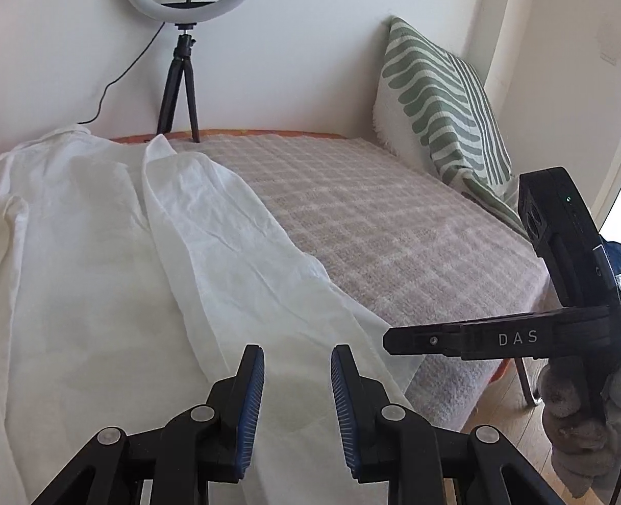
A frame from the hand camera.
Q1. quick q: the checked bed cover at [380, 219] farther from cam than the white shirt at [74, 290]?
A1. yep

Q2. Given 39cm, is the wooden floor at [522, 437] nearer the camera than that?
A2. nope

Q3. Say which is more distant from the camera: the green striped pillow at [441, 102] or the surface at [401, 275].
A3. the green striped pillow at [441, 102]

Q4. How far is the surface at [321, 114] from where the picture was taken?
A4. 79.4cm

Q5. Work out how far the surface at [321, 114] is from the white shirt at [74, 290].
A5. 76.2cm

